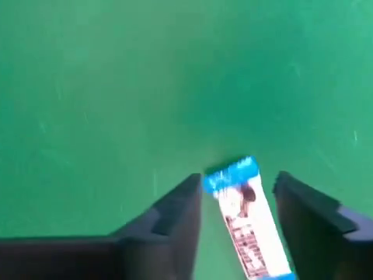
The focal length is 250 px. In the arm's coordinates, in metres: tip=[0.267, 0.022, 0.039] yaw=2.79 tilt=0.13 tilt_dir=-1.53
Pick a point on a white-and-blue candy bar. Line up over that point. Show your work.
White-and-blue candy bar: pixel (245, 225)
Spot straight below the gripper: (239, 152)
Error right in the picture ≈ 0.006 m
Error up in the picture ≈ -0.048 m
Picture right, in the arm's axes = (cos(yaw), sin(yaw)) = (cos(2.79), sin(2.79)) = (-0.939, 0.344)
Picture up, in the arm's axes = (-sin(yaw), cos(yaw)) = (-0.344, -0.939)
Move = error right × picture right + error up × picture up = 0.006 × (-0.939, 0.344) + (-0.048) × (-0.344, -0.939) = (0.011, 0.047) m
New position = tip + move = (0.267, 0.022) + (0.011, 0.047) = (0.278, 0.069) m
Length of the move = √(0.011² + 0.047²) = 0.048 m
Lined up before the move (within 0.02 m)? 0.048 ≥ 0.02, so no
